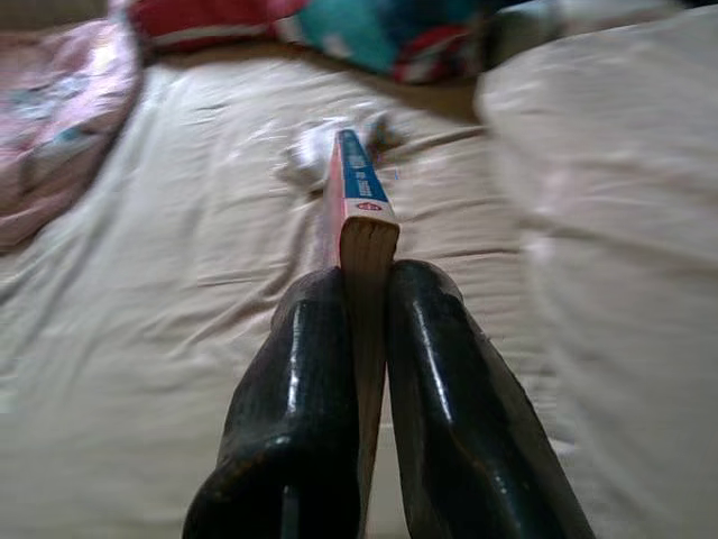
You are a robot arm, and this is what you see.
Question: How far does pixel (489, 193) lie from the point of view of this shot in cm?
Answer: 53.9 cm

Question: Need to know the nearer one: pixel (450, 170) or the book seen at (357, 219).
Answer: the book seen at (357, 219)

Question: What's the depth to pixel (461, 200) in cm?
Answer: 54.7 cm

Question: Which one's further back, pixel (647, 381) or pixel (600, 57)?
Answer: pixel (600, 57)

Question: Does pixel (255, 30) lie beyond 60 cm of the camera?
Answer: yes

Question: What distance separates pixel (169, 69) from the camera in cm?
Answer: 97.1 cm

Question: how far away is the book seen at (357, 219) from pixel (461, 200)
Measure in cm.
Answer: 48.0 cm

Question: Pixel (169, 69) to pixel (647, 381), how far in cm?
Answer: 104.0 cm

